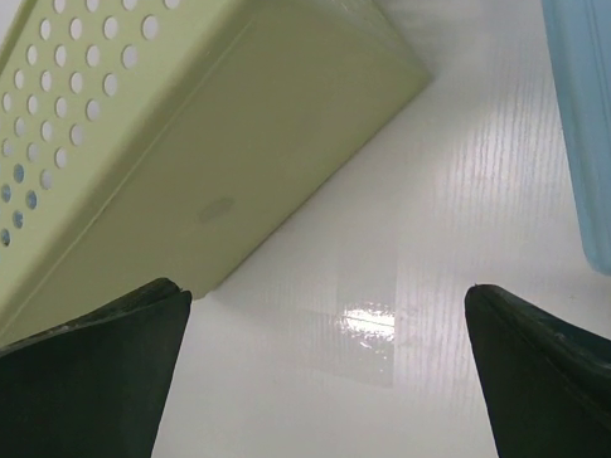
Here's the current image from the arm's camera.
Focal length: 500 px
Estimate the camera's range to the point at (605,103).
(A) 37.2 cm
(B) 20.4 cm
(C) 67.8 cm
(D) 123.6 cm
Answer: B
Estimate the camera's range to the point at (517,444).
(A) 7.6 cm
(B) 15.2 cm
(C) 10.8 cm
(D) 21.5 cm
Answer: C
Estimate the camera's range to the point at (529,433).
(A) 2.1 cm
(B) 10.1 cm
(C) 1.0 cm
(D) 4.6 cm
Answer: B
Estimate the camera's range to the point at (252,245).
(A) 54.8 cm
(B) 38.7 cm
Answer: B
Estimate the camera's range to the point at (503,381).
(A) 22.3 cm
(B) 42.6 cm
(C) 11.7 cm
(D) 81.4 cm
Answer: C
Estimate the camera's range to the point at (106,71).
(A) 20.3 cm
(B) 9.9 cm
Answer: A
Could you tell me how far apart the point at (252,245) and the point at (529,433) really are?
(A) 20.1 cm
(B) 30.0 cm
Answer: B
